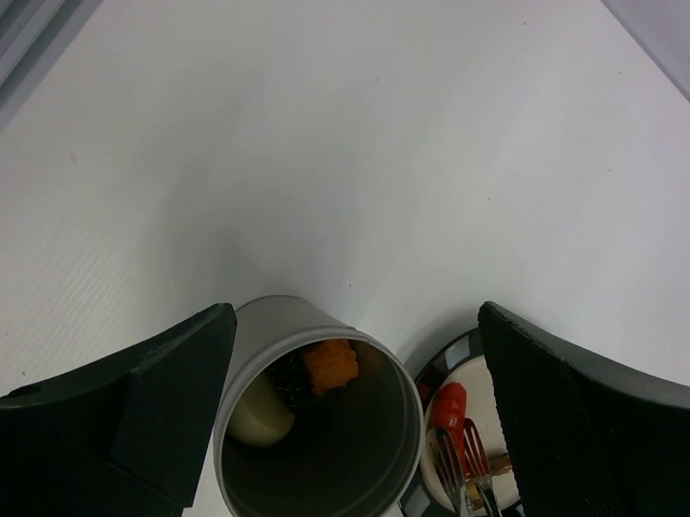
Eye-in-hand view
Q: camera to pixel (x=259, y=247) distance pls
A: 33.7 centimeters
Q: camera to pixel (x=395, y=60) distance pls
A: 37.0 centimeters
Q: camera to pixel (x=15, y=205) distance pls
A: 28.3 centimeters
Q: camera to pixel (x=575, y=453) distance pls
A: 8.3 centimeters
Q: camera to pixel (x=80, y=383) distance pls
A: 7.9 centimeters
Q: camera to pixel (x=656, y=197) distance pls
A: 48.1 centimeters
